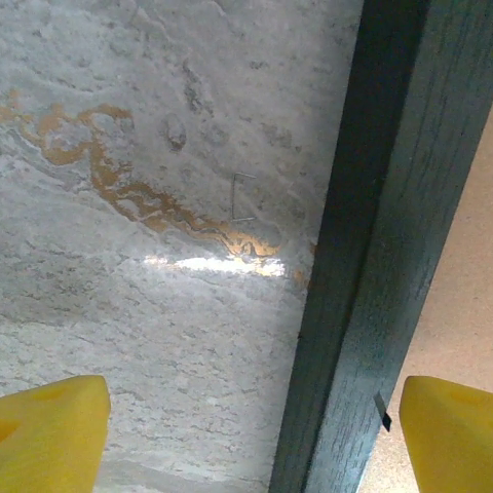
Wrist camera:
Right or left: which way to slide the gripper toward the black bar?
Right
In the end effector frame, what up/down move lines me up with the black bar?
71 millimetres up
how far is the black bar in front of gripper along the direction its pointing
10 millimetres
